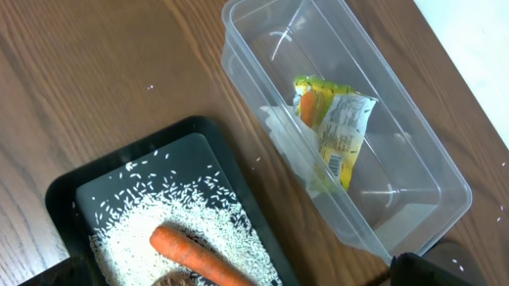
Projected onto the approach axis, the distance from the fingertips to the carrot at x=171, y=242 comes to 7.4 inches.
Distance from the claw tips to the black tray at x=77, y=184 is estimated at 11.9 inches.
The horizontal offset in the image from the tool tip to the carrot at x=171, y=242 is 2.9 inches left.
